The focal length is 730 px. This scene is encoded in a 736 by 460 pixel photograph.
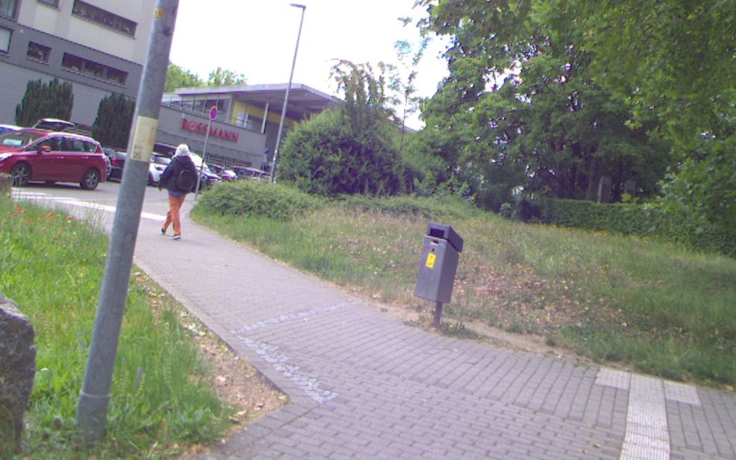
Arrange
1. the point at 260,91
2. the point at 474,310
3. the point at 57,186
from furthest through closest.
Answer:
the point at 260,91 → the point at 57,186 → the point at 474,310

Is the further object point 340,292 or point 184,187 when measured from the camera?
point 184,187

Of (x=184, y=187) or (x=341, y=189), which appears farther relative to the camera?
(x=341, y=189)

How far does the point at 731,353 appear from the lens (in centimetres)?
887

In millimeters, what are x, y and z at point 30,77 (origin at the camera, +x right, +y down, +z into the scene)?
(-16568, -7190, 35625)

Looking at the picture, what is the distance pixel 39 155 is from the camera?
2113 centimetres

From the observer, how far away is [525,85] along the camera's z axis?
90.6 feet

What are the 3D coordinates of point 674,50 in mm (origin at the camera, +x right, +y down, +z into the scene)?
(5267, -2967, 12431)

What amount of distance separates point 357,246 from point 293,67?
9.81 meters

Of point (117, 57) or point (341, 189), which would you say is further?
point (117, 57)

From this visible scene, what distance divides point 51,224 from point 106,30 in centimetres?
3153

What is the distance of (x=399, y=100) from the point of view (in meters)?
27.6

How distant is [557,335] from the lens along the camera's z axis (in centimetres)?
885

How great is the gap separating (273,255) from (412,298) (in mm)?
3665

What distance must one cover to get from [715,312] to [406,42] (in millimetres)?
18879

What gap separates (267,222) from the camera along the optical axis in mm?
16625

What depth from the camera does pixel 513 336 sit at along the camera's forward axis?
8.71 metres

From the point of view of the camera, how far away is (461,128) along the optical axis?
32166mm

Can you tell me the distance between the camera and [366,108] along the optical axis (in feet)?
74.6

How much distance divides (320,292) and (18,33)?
31173 mm

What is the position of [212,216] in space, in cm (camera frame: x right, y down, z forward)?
(-381, -32, 1804)

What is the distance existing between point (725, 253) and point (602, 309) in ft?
47.8

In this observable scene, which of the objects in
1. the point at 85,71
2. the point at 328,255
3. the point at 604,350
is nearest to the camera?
the point at 604,350
